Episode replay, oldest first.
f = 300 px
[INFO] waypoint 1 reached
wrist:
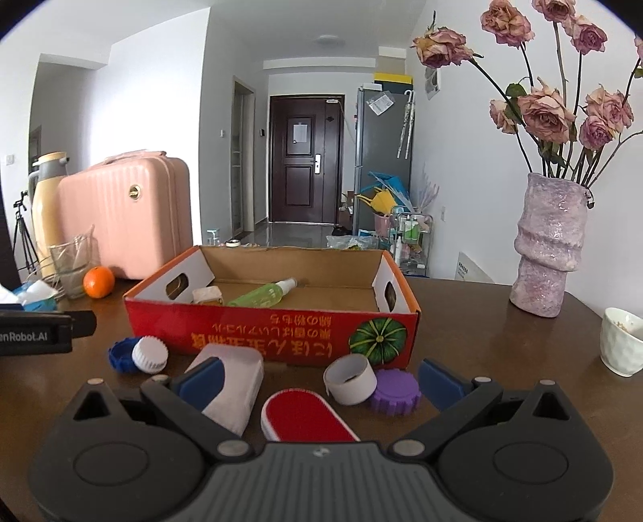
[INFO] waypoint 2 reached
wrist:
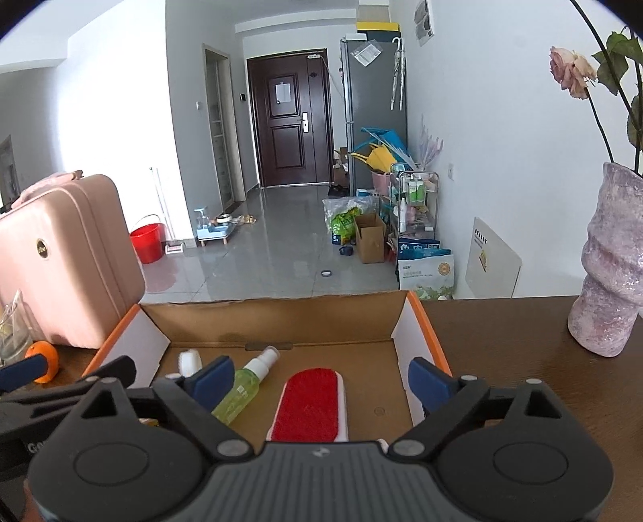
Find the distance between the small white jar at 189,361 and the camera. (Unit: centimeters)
31.0 centimetres
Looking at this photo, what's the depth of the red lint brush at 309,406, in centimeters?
21.9 centimetres
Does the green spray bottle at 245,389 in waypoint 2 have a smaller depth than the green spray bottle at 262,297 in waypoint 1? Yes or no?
yes
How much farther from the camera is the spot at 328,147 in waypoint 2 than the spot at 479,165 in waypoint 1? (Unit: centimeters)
294.2 centimetres
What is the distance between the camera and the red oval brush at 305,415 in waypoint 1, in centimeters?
21.4 centimetres
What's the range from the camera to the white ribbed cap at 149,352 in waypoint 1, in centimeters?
27.5 centimetres
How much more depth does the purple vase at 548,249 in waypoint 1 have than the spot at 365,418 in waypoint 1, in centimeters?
13.4 centimetres
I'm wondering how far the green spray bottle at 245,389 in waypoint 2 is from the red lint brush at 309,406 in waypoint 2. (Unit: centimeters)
7.8 centimetres
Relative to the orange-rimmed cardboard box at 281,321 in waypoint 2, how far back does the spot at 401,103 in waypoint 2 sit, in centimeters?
191.9 centimetres
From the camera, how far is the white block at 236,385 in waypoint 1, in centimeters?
22.6 centimetres
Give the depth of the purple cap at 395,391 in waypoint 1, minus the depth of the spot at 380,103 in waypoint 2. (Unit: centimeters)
-202.5 centimetres
